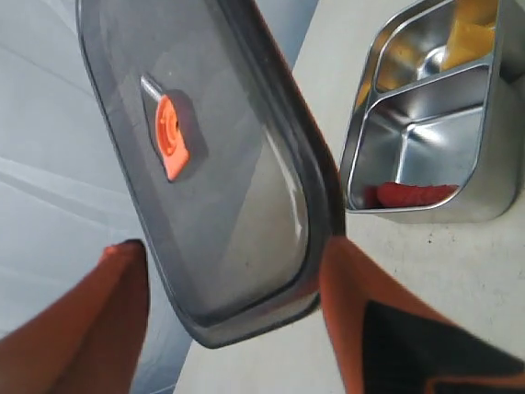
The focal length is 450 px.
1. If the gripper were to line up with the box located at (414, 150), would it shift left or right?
To center on the box located at (414, 150), the arm must translate right.
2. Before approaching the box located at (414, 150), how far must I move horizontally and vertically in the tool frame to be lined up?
In the end effector's frame, pointing the fingers straight at the box located at (414, 150) calls for a shift of 181mm to the right and 85mm down.
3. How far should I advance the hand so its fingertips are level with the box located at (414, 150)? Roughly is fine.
The approach depth from the fingertips to the box located at (414, 150) is about 323mm.
